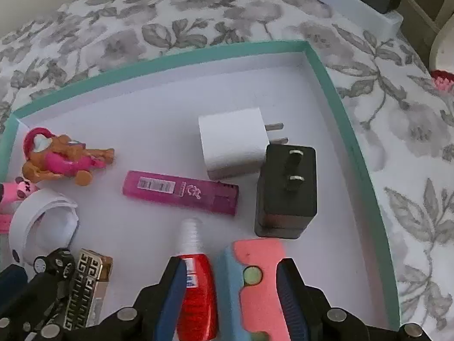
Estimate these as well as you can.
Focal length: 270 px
Of the pink lighter near <174, 191> and the red bottle near <198, 325>, which lies nearer to the camera?
Options: the red bottle | the pink lighter
-> the red bottle
In this image, is the pink lighter near <174, 191> narrower than 0.03m?
Options: No | Yes
-> Yes
